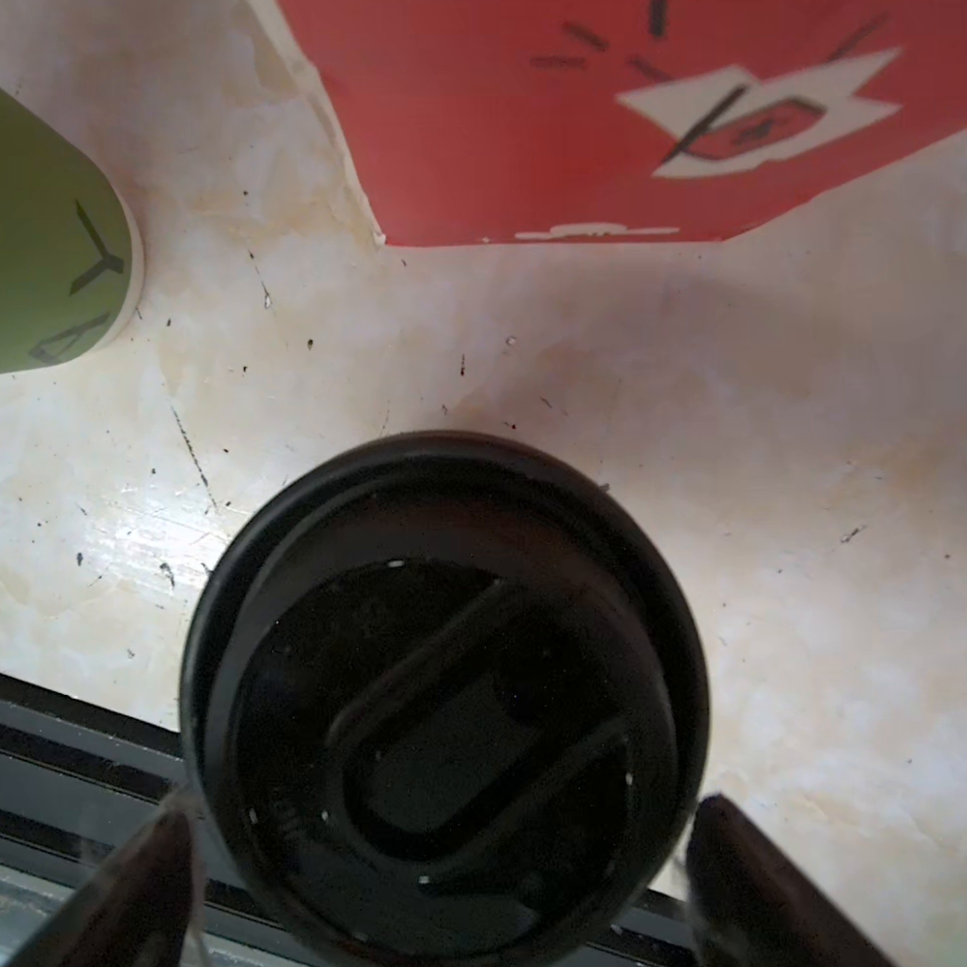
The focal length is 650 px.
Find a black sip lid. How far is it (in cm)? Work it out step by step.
Position in the image: (446, 681)
Endpoints: (217, 827), (677, 588)
Apparent size = √((677 - 217)² + (827 - 588)²) = 518 px
True size ≈ 8.0 cm
Depth = focal length · true size / apparent size = 650 · 8.0 / 518 = 10.0 cm
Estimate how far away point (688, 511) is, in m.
0.214
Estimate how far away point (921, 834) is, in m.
0.224
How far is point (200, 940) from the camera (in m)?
0.235
